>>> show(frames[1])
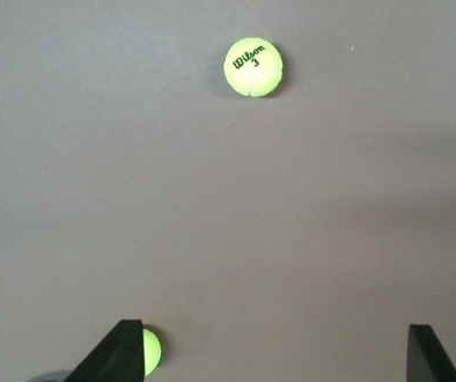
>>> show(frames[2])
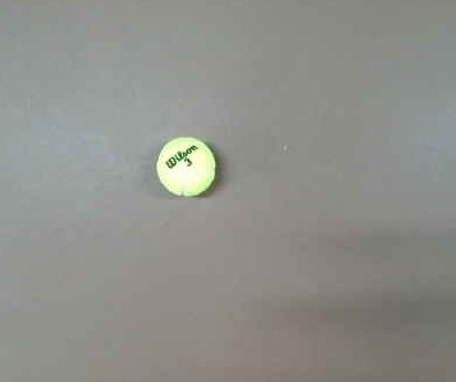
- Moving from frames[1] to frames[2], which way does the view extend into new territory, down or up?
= up
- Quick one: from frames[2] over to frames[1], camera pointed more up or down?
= down
